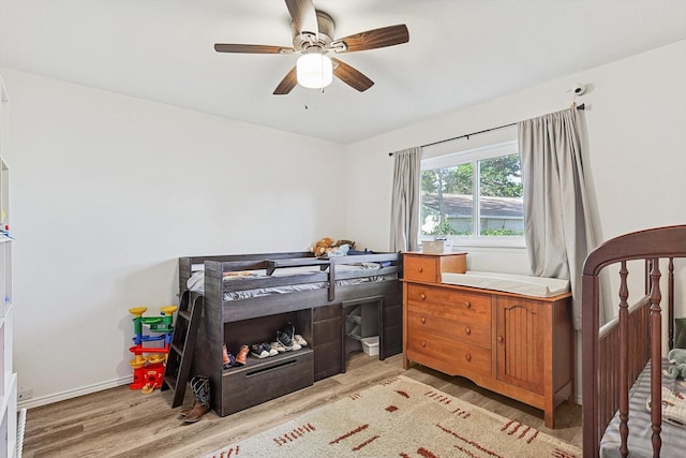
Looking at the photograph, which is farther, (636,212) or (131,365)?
(131,365)

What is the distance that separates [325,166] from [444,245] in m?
1.96

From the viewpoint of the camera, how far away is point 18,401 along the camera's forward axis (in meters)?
2.42

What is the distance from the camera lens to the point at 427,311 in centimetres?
294

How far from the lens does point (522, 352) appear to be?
7.57 ft

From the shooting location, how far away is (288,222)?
394 centimetres

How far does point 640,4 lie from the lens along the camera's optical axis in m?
1.75

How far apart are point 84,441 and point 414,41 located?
3167mm

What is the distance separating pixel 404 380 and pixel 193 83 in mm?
2967

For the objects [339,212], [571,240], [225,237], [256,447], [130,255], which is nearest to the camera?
[256,447]

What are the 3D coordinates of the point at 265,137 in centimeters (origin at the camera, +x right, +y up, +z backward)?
(-87, 102, -374)

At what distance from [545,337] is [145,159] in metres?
3.44

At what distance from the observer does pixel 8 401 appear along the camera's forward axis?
149 centimetres

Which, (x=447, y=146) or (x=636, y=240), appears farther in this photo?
(x=447, y=146)

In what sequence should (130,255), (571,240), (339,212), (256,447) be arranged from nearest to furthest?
(256,447), (571,240), (130,255), (339,212)

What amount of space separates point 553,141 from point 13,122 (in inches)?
158

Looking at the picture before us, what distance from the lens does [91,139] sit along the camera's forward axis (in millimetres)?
2730

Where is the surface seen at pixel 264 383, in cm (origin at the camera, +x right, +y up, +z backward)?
(-59, -115, -250)

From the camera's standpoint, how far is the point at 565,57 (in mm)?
2260

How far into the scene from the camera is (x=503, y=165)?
305cm

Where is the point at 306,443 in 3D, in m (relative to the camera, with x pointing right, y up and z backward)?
(-0.22, -1.27, -1.98)

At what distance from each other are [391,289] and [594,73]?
243 cm

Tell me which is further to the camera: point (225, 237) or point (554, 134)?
point (225, 237)
